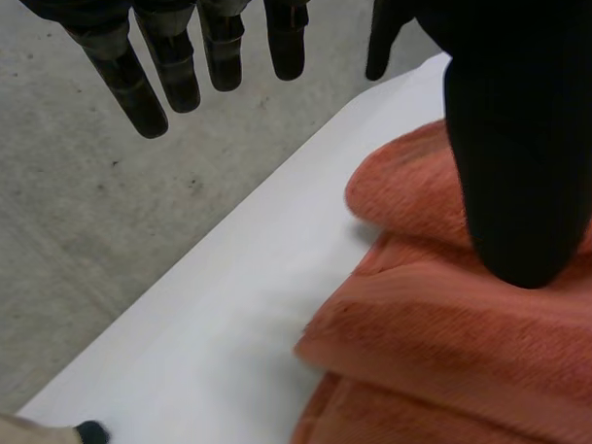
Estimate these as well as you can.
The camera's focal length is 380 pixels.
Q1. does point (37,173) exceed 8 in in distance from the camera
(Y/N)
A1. Y

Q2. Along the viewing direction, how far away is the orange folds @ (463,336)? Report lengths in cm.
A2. 15.1 cm

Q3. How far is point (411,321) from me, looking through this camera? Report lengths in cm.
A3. 17.2 cm

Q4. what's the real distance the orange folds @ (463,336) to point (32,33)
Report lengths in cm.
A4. 58.7 cm

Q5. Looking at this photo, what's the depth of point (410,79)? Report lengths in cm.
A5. 68.2 cm

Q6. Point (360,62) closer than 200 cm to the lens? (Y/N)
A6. Y

